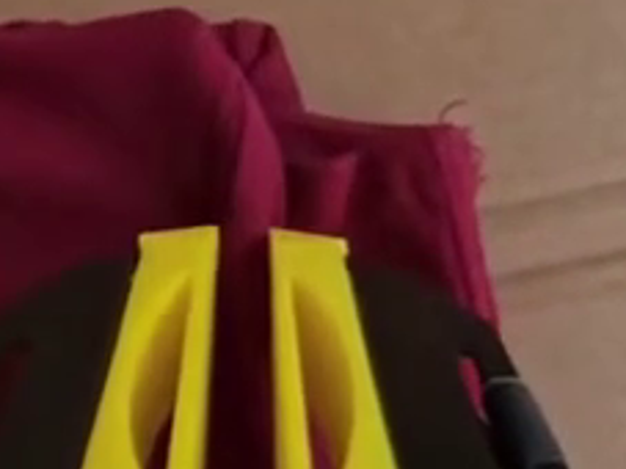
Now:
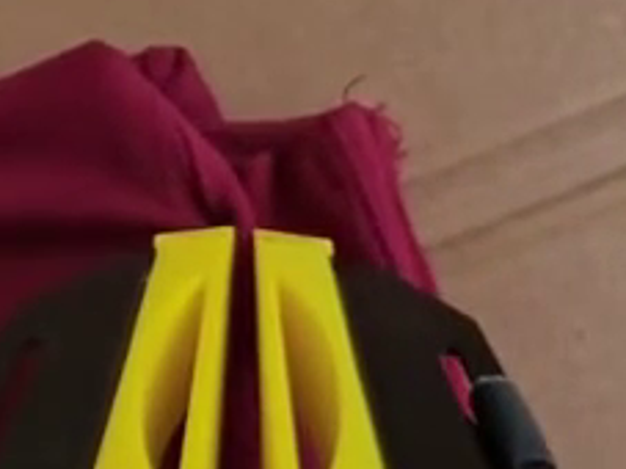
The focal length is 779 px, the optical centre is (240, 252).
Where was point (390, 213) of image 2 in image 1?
[471, 242]
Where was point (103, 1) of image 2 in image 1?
out of view
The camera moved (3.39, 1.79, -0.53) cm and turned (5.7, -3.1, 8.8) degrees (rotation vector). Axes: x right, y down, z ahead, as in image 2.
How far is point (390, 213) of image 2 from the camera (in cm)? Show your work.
Match in image 1: (471, 242)
Lens distortion: too large to triangulate
Depth: about 20.1 cm
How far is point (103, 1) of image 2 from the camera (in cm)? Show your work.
Match in image 1: out of view, so can't triangulate
Depth: about 28.0 cm
